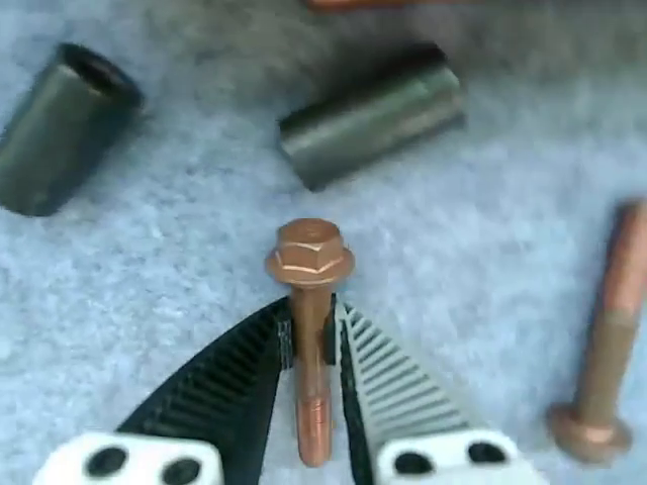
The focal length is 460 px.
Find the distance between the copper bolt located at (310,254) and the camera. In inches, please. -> 3.9 inches
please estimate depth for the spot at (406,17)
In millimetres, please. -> 89 millimetres
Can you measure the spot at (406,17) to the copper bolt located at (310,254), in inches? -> 2.0 inches
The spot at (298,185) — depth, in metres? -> 0.104 metres
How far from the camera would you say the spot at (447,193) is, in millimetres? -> 104 millimetres
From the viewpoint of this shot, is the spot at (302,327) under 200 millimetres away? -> yes
